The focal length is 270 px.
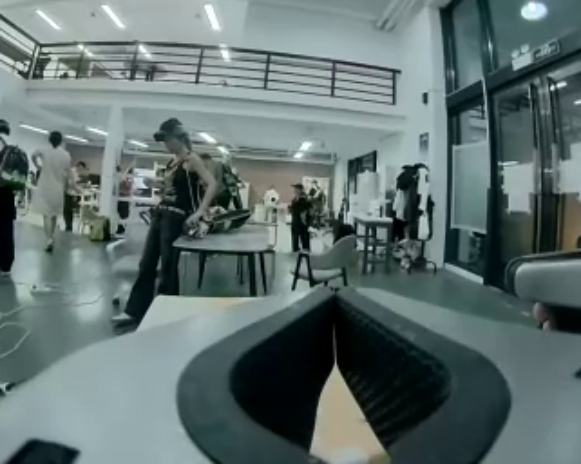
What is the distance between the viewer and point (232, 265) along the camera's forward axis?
3.746 metres

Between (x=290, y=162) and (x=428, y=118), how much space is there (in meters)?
3.579

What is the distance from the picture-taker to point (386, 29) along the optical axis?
4.140m

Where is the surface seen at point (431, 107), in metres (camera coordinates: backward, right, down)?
(-3.436, 2.124, -1.793)

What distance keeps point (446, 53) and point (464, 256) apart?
3.220 m

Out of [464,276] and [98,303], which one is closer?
[98,303]

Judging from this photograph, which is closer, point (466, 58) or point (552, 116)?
point (552, 116)

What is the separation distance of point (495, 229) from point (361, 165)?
372.7 centimetres

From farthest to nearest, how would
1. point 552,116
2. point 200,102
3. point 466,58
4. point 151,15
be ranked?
point 151,15 > point 200,102 > point 466,58 > point 552,116

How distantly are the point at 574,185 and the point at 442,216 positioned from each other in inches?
79.96

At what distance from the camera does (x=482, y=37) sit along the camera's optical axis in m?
2.392

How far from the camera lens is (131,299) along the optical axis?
2038 millimetres

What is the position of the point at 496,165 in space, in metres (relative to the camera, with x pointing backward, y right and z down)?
(-2.646, 2.462, -0.673)

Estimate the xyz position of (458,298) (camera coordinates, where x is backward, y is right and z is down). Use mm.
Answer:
(-2684, 1773, 799)

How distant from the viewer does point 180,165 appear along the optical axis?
6.312ft

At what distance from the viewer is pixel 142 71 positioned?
427.1 cm

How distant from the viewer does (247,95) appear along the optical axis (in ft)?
13.234

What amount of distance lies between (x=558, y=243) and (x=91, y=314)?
410.7 cm

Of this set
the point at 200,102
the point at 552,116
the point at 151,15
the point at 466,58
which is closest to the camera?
the point at 552,116

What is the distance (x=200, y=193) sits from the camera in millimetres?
2024

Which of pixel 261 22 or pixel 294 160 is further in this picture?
pixel 294 160

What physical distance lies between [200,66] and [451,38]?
4.392 meters

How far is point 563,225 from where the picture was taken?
185.8 centimetres
